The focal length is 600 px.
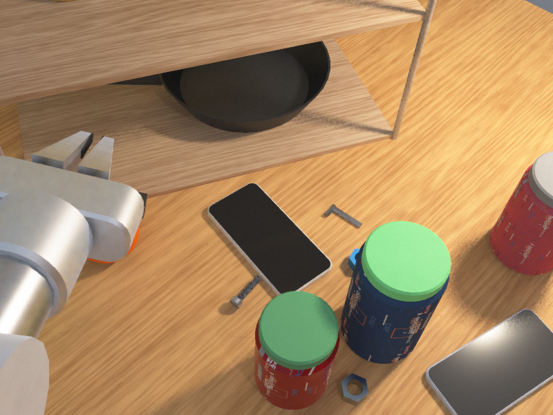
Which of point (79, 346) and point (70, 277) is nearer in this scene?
point (70, 277)

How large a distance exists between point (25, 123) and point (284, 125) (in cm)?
35.0

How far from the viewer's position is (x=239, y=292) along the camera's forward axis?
26.68 inches

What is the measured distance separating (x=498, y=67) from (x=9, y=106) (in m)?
0.723

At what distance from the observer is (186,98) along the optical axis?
33.26 inches

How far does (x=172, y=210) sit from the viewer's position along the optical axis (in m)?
0.742

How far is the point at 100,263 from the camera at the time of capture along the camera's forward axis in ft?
2.276

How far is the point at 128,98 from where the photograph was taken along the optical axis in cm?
84.6

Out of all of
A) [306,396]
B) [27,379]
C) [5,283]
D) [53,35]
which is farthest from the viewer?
[53,35]

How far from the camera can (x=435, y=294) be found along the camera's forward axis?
1.749ft

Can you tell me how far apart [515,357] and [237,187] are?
1.240 feet

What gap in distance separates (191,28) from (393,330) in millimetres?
374

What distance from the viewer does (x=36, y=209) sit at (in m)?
0.329

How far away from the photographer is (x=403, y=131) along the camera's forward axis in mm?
837

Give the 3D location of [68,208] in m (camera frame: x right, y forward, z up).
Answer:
(-0.118, 0.341, -0.001)

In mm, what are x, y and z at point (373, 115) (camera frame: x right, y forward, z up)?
(136, 843, 128)

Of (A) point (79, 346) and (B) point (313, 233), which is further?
(B) point (313, 233)
